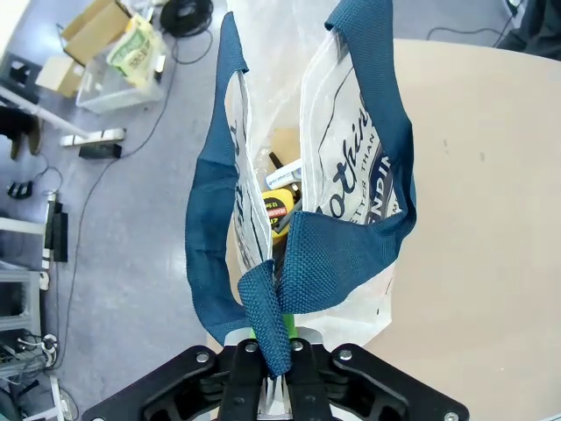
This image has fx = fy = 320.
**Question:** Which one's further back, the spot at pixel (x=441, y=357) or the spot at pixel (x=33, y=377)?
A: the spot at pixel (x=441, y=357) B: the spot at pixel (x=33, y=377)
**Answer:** B: the spot at pixel (x=33, y=377)

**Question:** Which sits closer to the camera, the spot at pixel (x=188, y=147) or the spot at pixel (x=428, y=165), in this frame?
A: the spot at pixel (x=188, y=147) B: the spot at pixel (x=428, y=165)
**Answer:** B: the spot at pixel (x=428, y=165)

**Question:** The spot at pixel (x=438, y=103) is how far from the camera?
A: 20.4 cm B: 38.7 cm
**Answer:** B: 38.7 cm

